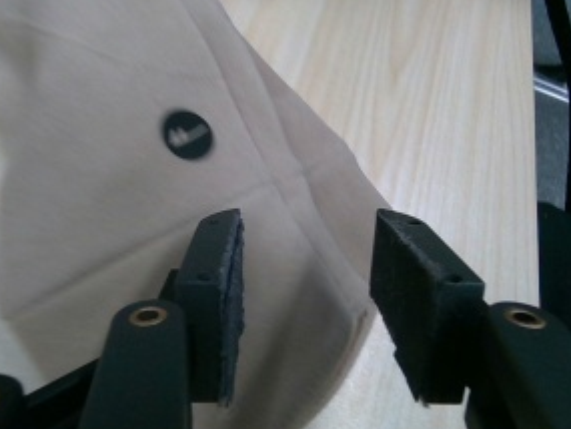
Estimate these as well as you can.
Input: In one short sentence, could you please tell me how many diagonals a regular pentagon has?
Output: A regular pentagon has five diagonals.
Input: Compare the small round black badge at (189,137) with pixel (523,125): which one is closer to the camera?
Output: small round black badge at (189,137)
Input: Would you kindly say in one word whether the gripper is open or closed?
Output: Open
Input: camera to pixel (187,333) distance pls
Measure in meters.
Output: 0.070
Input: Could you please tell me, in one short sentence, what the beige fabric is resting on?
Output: The beige fabric is resting on a light wood-grain table.
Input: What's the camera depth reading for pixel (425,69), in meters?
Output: 0.200
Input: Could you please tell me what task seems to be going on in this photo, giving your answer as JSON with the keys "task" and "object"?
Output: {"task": "reaching to grasp or fold the cloth", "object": "beige cloth"}
